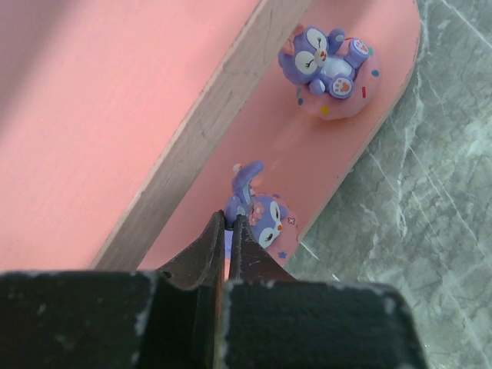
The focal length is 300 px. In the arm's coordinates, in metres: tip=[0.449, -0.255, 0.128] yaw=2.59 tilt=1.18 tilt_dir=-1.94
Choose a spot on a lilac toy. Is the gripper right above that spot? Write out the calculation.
Lilac toy: at (308, 61)
Going straight down, the gripper lands at: (233, 222)
Offset right in the picture ≈ 0.035 m
Offset up in the picture ≈ 0.105 m
Picture right, in the arm's axes = (cos(yaw), sin(yaw)) = (cos(2.59), sin(2.59)) = (-0.852, 0.524)
Picture up, in the arm's axes = (-sin(yaw), cos(yaw)) = (-0.524, -0.852)
Move = offset right × picture right + offset up × picture up = 0.035 × (-0.852, 0.524) + 0.105 × (-0.524, -0.852) = (-0.085, -0.071) m
New position = tip + move = (0.449, -0.255) + (-0.085, -0.071) = (0.364, -0.326) m
Distance to move = √((-0.085)² + (-0.071)²) = 0.111 m
Lined up (within 0.02 m)? 0.111 ≥ 0.02, so no
